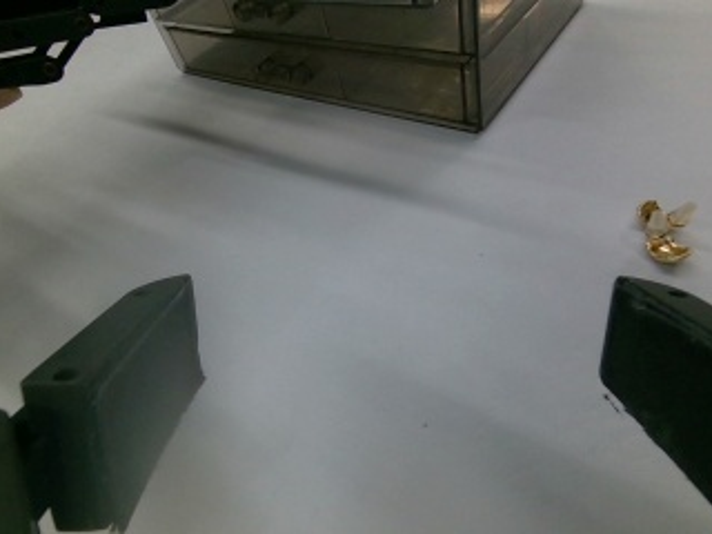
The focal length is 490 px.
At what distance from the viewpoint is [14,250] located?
25.2cm

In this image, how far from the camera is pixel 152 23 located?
42.5 cm

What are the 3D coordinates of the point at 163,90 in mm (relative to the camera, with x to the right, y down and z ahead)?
(-133, -122, 333)

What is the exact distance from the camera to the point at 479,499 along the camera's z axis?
5.05 inches

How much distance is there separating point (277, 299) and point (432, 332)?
6.3cm

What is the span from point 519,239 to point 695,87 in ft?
0.377

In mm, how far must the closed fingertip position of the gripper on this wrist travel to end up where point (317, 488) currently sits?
67

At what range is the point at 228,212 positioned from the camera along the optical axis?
23.0cm

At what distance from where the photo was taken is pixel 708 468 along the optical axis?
0.071 metres

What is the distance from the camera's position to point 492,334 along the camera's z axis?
0.158 m

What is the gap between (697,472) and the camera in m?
0.074

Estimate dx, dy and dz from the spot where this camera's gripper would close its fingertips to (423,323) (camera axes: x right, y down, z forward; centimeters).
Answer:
(1.5, 1.3, 5.4)

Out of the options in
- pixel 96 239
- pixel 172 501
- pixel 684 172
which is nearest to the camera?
pixel 172 501

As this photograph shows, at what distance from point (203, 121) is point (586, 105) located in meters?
0.210

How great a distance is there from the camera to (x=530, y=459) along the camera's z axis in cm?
13.2

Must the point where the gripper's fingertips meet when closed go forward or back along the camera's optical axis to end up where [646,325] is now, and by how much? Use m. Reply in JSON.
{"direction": "back", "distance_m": 0.031}

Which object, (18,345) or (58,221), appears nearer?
(18,345)

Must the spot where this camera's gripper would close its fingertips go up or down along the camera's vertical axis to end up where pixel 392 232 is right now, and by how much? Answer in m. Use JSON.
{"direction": "up", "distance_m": 0.020}

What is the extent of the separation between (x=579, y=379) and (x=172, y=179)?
0.715 ft

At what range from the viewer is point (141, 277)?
21.5cm

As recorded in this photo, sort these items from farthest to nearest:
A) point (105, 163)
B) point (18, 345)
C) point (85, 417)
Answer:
point (105, 163), point (18, 345), point (85, 417)

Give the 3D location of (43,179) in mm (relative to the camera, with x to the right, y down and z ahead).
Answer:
(-191, -54, 293)

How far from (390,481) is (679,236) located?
127 millimetres

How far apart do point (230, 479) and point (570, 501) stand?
0.317ft

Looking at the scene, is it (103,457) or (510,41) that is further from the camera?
(510,41)

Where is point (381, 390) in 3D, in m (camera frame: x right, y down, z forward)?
(0.008, 0.039, 0.155)

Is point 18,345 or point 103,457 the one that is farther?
point 18,345
